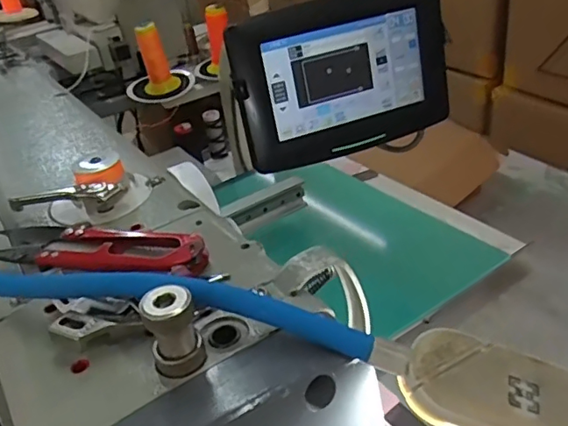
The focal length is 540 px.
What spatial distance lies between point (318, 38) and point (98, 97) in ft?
4.200

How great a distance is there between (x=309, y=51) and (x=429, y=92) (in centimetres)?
13.9

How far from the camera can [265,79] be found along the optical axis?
0.474 m

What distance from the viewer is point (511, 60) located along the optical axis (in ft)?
4.441

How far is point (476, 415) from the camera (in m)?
0.170

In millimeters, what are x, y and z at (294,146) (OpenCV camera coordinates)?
(9, -61, 504)

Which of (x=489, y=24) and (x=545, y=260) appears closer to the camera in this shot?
(x=545, y=260)

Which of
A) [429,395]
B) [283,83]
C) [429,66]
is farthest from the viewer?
[429,66]

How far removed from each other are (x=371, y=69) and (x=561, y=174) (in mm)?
899

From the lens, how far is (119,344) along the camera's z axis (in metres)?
0.192

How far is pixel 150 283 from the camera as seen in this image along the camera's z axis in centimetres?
19.4

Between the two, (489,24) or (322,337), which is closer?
(322,337)

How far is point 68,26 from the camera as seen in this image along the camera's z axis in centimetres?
167.5

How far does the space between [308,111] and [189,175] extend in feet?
0.500

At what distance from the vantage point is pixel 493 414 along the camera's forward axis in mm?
171

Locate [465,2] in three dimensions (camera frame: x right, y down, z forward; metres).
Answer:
(0.466, -0.543, 1.403)

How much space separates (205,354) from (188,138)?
913 millimetres

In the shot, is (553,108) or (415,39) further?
(553,108)

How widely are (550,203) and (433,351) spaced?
3.611 ft

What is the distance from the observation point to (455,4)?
1433 mm

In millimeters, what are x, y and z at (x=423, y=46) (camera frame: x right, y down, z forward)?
(134, -160, 523)

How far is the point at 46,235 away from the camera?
26.1 cm

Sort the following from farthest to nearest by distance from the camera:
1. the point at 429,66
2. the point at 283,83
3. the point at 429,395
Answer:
1. the point at 429,66
2. the point at 283,83
3. the point at 429,395
